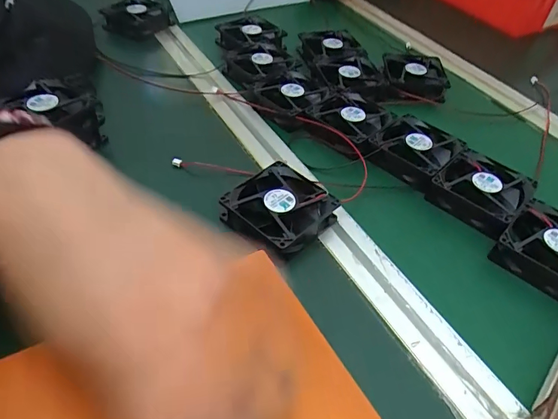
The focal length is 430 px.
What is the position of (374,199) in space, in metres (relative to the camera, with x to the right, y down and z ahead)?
(0.096, -0.010, 0.427)

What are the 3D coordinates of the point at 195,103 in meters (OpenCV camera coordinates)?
(-0.105, -0.134, 0.537)

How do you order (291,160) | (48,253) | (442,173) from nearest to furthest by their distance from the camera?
(48,253), (442,173), (291,160)

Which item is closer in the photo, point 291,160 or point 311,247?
point 311,247

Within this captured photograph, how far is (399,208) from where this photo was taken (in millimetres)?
428

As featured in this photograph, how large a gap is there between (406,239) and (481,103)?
267 mm

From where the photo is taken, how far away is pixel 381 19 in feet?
2.41

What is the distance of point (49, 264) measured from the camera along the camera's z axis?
17.3 cm

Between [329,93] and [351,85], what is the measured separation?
0.05 metres

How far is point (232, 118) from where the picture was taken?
0.51 meters

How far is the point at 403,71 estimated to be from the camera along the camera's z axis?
0.56 m

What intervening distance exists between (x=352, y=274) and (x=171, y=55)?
0.47 metres

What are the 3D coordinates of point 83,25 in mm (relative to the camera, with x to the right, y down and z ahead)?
(-272, -257, 595)

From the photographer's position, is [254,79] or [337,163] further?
[254,79]

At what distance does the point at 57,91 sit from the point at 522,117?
1.799 ft

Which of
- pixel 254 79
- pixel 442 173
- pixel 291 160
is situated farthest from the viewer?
pixel 254 79

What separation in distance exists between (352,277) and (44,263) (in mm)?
248

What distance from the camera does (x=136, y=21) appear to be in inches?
24.90

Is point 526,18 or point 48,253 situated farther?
point 526,18

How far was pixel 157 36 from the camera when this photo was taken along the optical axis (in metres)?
0.65

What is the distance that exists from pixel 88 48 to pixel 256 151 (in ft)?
0.90

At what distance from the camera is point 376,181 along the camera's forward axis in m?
0.43

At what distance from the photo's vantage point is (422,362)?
0.31 metres
